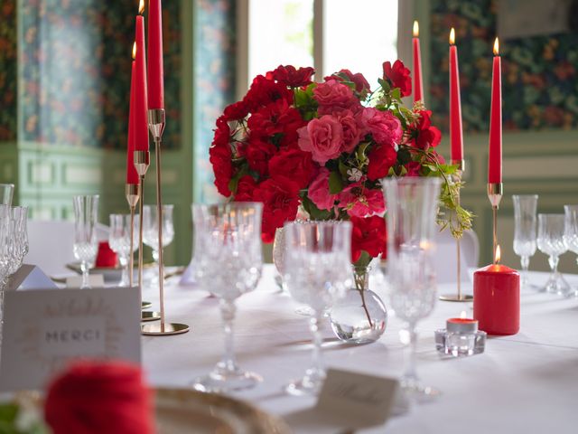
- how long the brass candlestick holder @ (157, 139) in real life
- The maximum extent of the brass candlestick holder @ (157, 139) is roughly 0.30 meters.
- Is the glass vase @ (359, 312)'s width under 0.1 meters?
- Yes
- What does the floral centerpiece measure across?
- For the floral centerpiece, the width is 0.32 meters.
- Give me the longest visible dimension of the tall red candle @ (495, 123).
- The length of the tall red candle @ (495, 123) is about 0.21 meters.
